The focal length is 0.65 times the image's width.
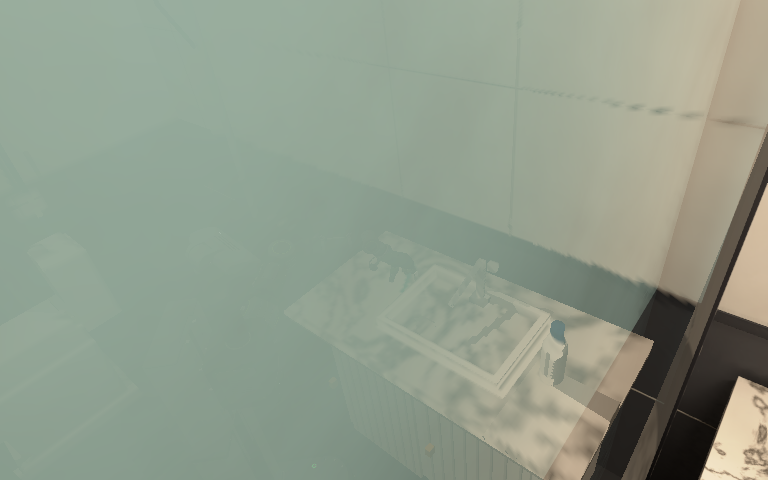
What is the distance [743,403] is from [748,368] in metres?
0.122

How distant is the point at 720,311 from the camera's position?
4.510 feet

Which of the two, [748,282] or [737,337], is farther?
[737,337]

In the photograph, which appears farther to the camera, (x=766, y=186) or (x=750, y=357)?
(x=750, y=357)

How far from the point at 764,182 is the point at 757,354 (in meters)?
0.598

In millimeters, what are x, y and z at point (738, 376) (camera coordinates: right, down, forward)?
(999, 385, 1411)

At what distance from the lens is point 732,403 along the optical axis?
134.8 centimetres

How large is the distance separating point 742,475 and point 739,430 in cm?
12.8

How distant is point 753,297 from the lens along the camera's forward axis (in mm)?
1299

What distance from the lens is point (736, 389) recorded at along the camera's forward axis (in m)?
1.379

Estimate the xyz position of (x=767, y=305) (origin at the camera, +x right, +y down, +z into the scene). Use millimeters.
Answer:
(985, 168, 1286)

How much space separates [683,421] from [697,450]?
0.419 feet

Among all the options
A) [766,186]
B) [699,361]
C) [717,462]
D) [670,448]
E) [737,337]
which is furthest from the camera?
[670,448]

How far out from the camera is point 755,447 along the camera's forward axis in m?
1.248

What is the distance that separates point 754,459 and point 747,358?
0.957 feet

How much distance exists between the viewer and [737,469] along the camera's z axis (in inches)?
47.67

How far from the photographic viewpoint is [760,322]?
1322mm

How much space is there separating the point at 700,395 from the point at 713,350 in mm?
204

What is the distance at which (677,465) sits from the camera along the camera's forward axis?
1796 millimetres

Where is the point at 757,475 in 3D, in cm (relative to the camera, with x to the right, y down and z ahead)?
(89.1, 56.2, 119.5)

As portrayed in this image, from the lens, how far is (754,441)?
49.60 inches

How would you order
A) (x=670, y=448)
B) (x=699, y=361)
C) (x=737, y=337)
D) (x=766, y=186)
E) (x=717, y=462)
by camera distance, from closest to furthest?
(x=766, y=186)
(x=717, y=462)
(x=737, y=337)
(x=699, y=361)
(x=670, y=448)

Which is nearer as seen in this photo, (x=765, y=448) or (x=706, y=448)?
(x=765, y=448)
